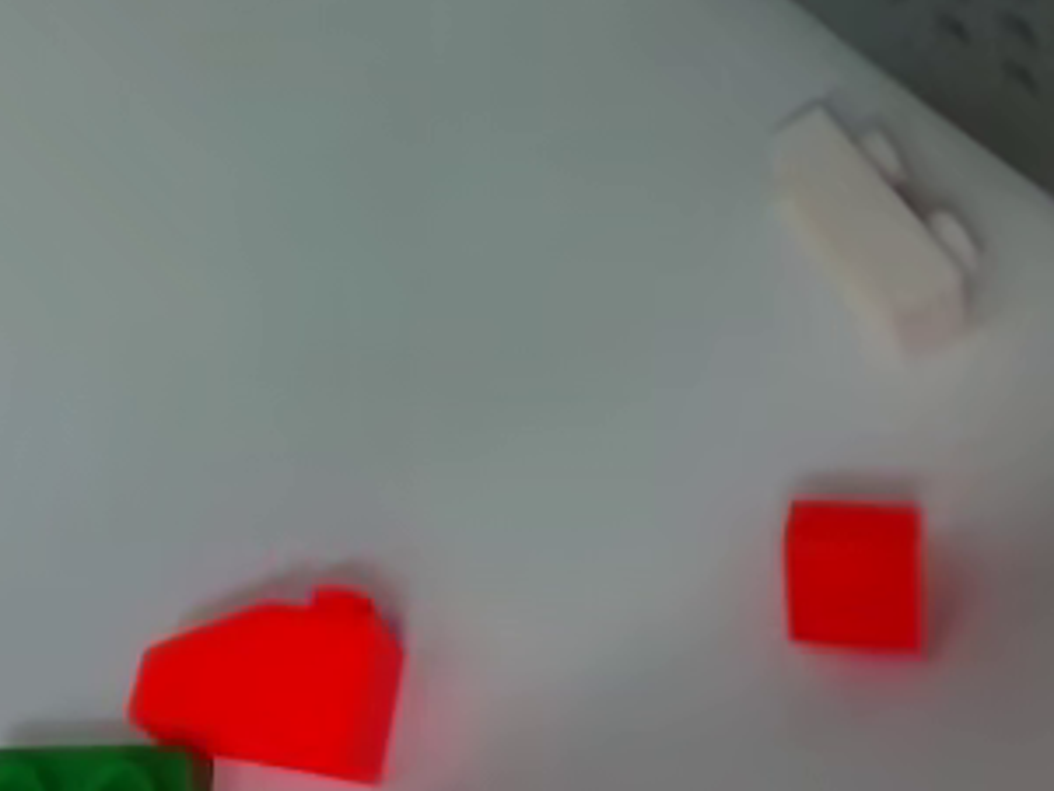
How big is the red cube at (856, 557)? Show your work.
Real size: about 1.8 cm
Opposite edges: (856, 502), (856, 649)
Apparent size = 649 - 502 = 147 px
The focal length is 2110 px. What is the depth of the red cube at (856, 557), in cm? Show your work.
Depth = focal length * real size / apparent size = 2110 * 1.8 / 147 = 25.8 cm
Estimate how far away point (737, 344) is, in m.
0.293
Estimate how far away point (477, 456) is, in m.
0.299
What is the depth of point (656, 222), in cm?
30.5
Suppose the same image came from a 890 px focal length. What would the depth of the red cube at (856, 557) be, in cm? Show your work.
Depth = focal length * real size / apparent size = 890 * 1.8 / 147 = 10.9 cm
